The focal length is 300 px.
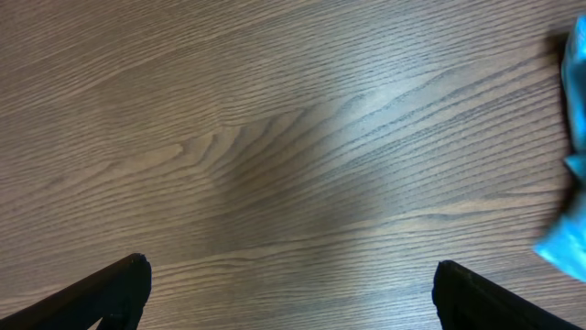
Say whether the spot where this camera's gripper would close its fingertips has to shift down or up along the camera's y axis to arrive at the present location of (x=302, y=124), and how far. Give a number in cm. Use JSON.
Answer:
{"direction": "up", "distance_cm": 7.3}

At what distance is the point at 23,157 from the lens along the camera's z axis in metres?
0.332

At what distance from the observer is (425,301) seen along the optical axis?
0.288 meters

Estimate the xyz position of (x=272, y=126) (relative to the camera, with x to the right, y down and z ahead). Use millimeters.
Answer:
(-21, -39, 289)

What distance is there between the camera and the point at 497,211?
10.61 inches

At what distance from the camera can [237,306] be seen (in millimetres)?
317

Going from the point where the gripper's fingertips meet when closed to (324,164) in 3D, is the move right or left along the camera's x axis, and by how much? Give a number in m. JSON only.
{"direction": "right", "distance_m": 0.030}

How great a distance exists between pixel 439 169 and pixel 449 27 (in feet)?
0.411

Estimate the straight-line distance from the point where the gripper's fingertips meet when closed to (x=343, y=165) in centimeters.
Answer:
19.8

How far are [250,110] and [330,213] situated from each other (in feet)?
0.416

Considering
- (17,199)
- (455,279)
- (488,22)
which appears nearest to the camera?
(455,279)

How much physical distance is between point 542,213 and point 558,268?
0.053 m

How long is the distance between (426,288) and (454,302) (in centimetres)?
23.3

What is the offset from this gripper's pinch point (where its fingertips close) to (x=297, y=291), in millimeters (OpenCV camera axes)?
(4, 96, 210)

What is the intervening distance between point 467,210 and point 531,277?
8.6 cm

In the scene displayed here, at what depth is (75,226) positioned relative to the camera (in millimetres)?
333

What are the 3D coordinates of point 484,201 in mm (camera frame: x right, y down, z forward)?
(175, 32, 270)

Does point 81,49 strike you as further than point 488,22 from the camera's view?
Yes

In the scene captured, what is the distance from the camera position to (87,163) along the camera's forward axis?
32.2 cm

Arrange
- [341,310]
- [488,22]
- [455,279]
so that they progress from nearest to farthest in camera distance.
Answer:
[455,279], [488,22], [341,310]

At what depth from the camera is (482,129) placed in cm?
26.4

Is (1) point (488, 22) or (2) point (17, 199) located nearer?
(1) point (488, 22)

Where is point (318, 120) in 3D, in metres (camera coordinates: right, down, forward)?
(0.023, -0.043, 0.283)

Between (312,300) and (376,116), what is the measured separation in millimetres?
194

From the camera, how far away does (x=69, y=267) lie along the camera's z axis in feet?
1.117

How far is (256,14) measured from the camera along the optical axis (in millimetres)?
279

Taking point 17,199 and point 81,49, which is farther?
point 17,199
